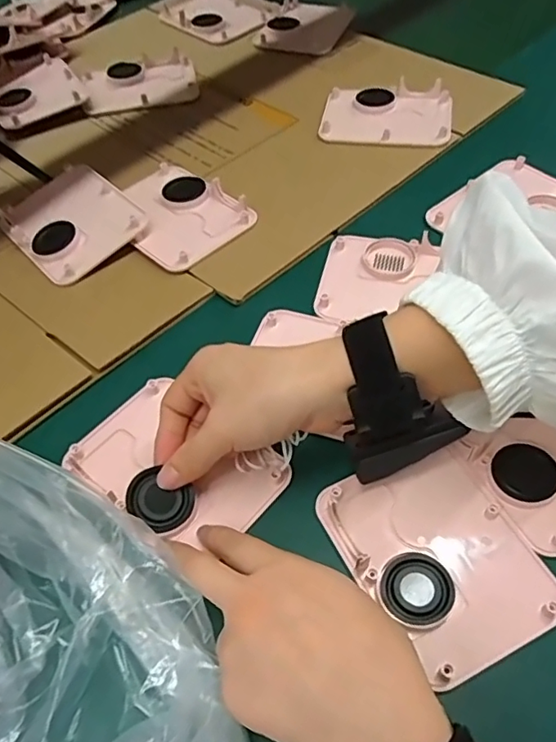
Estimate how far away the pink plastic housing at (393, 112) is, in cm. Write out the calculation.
Edge pixels: (323, 111), (452, 114)
Physical size ≈ 12.9 cm
Apparent size = √((452 − 323)² + (114 − 111)²) = 129 px
Focal length ≈ 560 px
Distance from the camera = focal length × physical size / apparent size = 560 × 12.9 / 129 = 56.0 cm
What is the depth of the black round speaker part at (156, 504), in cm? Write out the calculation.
Edge pixels: (130, 482), (189, 518)
Physical size ≈ 4.1 cm
Apparent size = √((189 − 130)² + (518 − 482)²) = 69 px
Distance from the camera = focal length × physical size / apparent size = 560 × 4.1 / 69 = 33.3 cm
